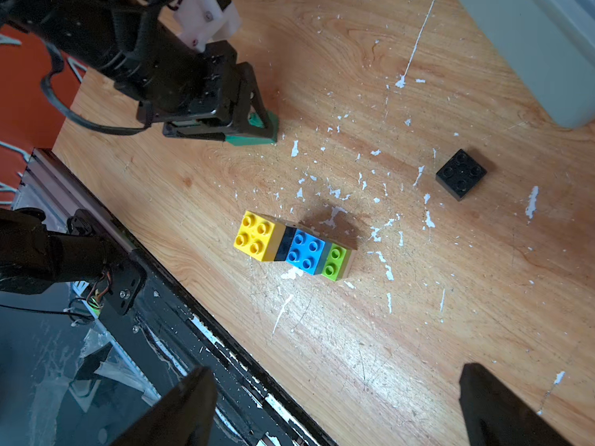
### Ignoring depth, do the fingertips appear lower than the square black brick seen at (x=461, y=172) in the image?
yes

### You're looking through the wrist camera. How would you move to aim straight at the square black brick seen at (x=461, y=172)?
11.3 centimetres right / 1.8 centimetres up

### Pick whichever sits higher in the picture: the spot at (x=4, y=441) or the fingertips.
the fingertips

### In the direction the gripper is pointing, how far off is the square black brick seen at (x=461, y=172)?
18.1 centimetres

